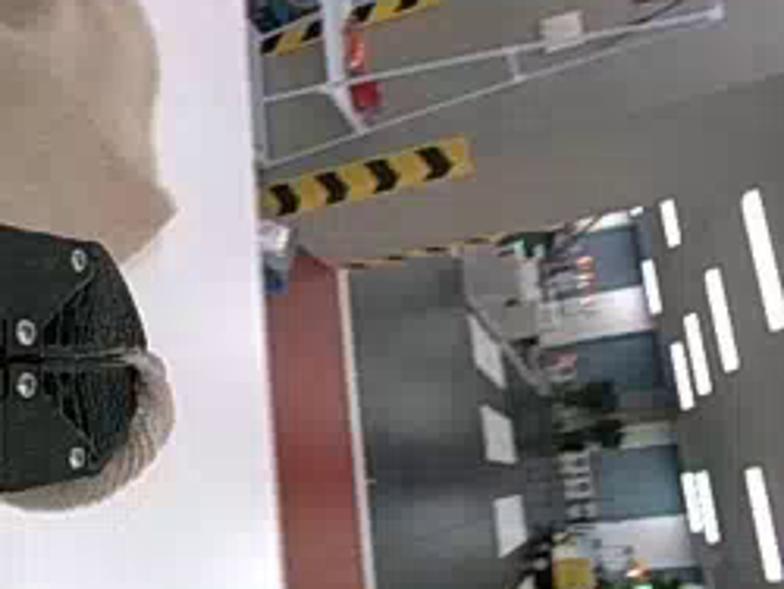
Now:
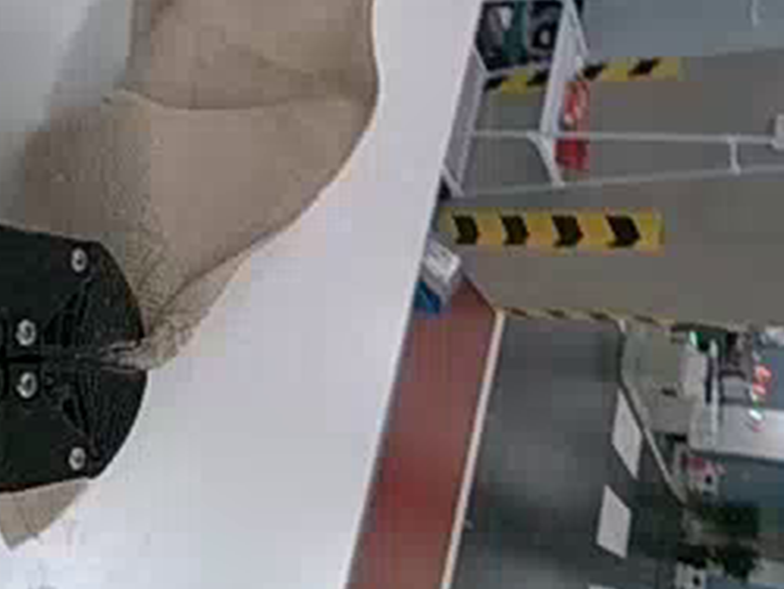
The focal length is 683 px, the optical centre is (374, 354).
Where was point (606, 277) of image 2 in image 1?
[432, 210]
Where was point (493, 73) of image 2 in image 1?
[267, 35]
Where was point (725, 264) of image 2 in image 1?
[533, 170]
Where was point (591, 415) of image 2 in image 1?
[448, 343]
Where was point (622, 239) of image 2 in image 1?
[436, 170]
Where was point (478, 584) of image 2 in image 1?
[395, 534]
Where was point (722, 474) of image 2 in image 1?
[575, 362]
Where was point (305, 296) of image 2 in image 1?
[148, 306]
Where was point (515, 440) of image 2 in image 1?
[390, 388]
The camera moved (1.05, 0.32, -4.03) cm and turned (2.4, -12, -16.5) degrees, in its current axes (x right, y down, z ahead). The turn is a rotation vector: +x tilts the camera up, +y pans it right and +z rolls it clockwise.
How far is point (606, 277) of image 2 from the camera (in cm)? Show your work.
Same point in image 1: (432, 210)
Lens distortion: small
With the camera's turn undone = (432, 210) rotated by (-2.4, 12, 16.5) degrees = (615, 278)
Disparity in x = 615 - 606 = 9 px, too small to triangulate
Estimated depth ≈ 258.7 cm
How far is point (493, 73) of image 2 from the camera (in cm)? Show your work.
Same point in image 1: (267, 35)
Lens distortion: small
With the camera's turn undone = (267, 35) rotated by (-2.4, 12, 16.5) degrees = (499, 71)
Disparity in x = 499 - 493 = 6 px, too small to triangulate
Estimated depth ≈ 265.4 cm
